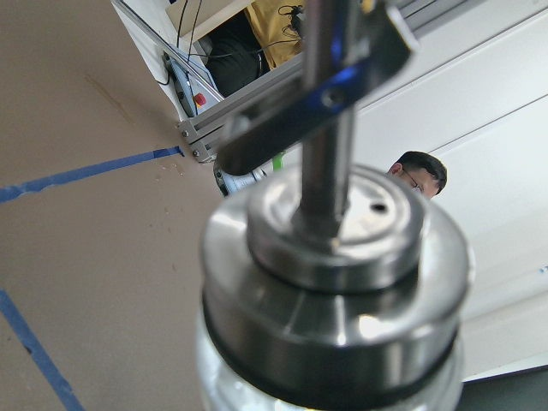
(1) Verify: the surface at column 131, row 156 has smaller depth from the camera than the surface at column 360, row 33.
Solution: no
(2) Say the depth of the surface at column 8, row 30. Roughly is fine.
Solution: Close to 36 centimetres.
(3) In this image, which is closer: the surface at column 37, row 258 or the surface at column 386, row 66?
Solution: The surface at column 386, row 66 is nearer.
(4) How far into the scene is the surface at column 251, row 198, counting from the camera? Roughly is fine.
Solution: 14 centimetres or so.
(5) The surface at column 128, row 130 — depth? Roughly is fine.
Solution: 47 centimetres from the camera.
(6) Tell me how far it is between the surface at column 131, row 156 and the surface at column 37, row 258. Roughly is fine.
Solution: Close to 19 centimetres.
(7) If you stretched a string from the surface at column 128, row 130 straight to the surface at column 360, row 33, how long would it be? Roughly is fine.
Solution: About 42 centimetres apart.
